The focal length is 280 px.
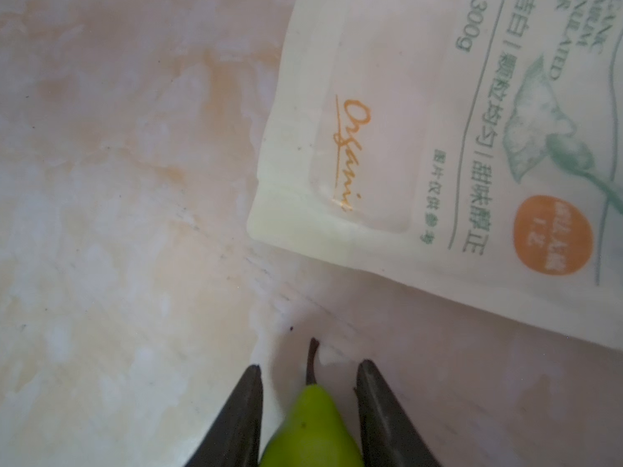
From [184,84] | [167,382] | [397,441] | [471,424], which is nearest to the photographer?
[397,441]

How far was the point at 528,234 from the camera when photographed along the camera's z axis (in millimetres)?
93

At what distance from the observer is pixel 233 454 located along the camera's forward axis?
0.06 meters

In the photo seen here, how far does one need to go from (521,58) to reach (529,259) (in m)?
0.07

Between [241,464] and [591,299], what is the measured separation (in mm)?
110

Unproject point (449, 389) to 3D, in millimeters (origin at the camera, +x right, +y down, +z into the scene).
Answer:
(46, 48, 95)

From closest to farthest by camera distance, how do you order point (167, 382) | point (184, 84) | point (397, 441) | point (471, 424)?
point (397, 441) → point (471, 424) → point (167, 382) → point (184, 84)

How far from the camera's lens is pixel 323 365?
104 millimetres

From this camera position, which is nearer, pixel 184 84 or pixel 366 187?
pixel 366 187

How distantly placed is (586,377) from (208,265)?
0.444 feet

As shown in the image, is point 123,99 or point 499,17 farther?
point 123,99

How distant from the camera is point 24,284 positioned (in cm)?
13.6

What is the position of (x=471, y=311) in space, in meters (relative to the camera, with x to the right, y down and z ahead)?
(0.055, 0.025, 0.098)

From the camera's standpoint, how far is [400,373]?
99 millimetres

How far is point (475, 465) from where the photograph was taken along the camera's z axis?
0.09 meters

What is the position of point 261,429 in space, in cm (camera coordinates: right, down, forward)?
(-1.8, 6.6, 10.4)

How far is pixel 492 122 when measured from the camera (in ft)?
0.32

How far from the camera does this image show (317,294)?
0.11 m

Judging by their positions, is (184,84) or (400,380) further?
(184,84)

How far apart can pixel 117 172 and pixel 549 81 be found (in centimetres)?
18.8

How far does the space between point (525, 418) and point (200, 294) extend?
4.73 inches

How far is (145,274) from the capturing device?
0.408ft

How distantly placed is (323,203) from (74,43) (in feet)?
0.61
